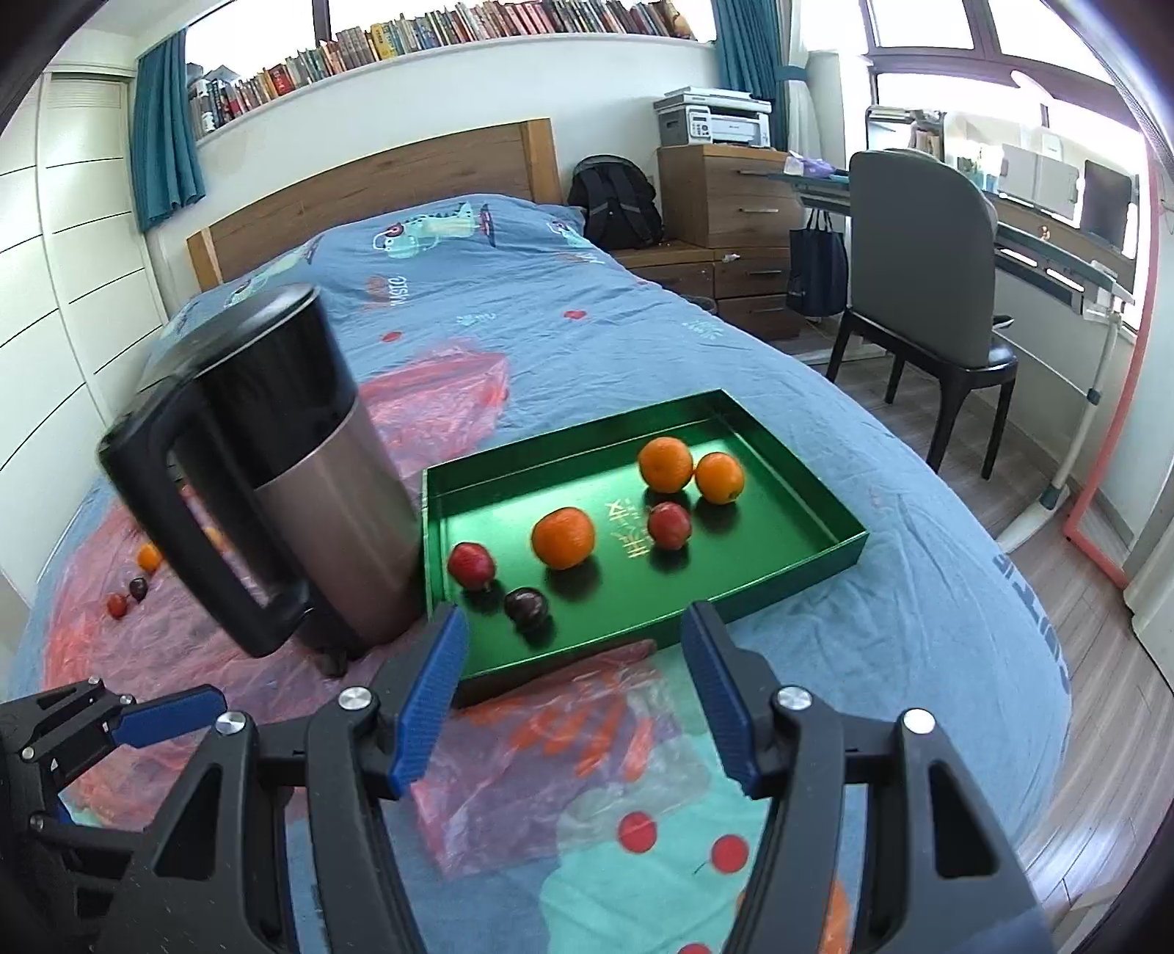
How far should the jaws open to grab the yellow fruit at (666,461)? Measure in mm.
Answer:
45 mm
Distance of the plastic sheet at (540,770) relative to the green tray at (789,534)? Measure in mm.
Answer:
240 mm
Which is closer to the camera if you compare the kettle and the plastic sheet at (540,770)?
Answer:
The kettle
